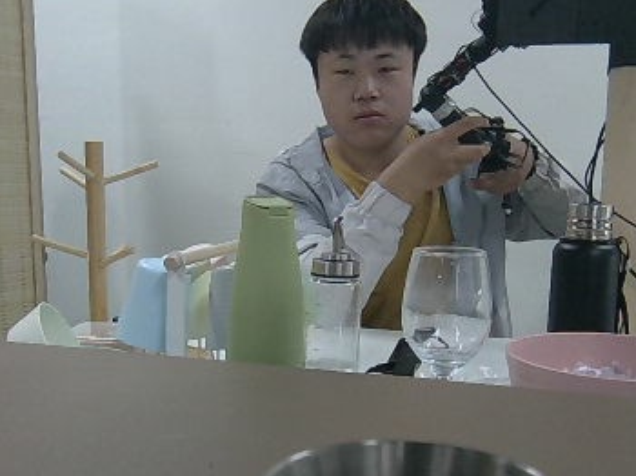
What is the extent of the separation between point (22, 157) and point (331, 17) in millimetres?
919

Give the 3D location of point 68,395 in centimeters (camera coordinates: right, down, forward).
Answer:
(-17.7, 11.1, 58.9)

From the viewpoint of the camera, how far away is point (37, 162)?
1.98m

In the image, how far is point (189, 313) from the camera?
860 millimetres

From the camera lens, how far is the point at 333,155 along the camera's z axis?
1.49m

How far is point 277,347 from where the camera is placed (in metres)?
0.74

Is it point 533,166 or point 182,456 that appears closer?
point 182,456

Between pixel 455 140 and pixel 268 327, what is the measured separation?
558 millimetres

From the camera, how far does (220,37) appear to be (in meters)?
2.66

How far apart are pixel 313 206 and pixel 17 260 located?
32.57 inches

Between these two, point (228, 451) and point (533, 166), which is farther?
point (533, 166)

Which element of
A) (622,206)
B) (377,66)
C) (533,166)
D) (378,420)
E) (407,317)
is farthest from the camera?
(377,66)

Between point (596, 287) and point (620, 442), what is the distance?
1.369 feet

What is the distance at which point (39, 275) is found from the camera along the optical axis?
6.558 feet

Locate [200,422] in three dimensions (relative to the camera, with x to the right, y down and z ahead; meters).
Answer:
(-0.075, 0.118, 0.534)

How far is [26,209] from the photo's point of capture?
1.95 meters

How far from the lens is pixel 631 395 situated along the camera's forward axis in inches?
26.33

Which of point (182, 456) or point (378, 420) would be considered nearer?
point (182, 456)

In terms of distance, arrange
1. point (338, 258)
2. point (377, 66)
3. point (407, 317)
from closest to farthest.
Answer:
point (407, 317) → point (338, 258) → point (377, 66)

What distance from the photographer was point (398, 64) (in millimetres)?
1352

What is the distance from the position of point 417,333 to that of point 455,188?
69.7 cm

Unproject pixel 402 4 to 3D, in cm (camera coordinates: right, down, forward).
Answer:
(13.1, -36.0, 135.6)

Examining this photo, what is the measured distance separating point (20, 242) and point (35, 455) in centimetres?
157.5
